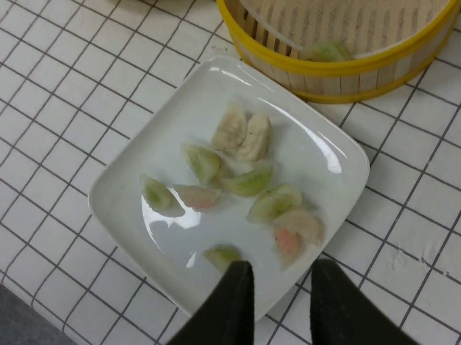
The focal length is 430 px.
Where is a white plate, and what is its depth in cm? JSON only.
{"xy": [320, 157], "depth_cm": 45.6}
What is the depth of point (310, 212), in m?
0.437
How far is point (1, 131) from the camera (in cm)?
55.9
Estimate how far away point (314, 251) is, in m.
0.419
